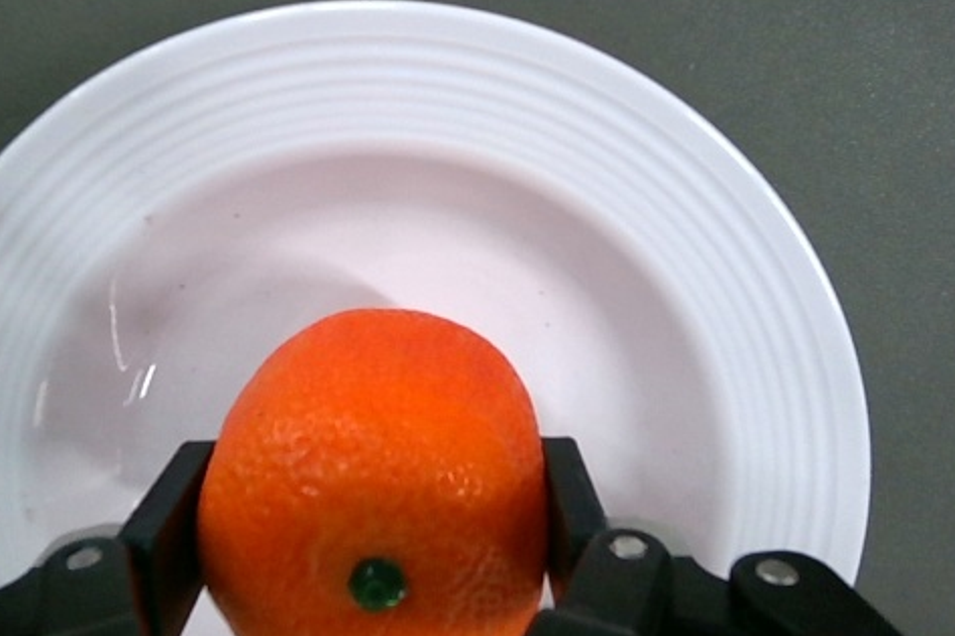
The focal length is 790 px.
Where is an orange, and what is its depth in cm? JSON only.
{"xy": [372, 521], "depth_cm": 11.9}
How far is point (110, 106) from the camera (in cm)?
16.0
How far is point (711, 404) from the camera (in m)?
0.180
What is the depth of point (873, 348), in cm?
20.4
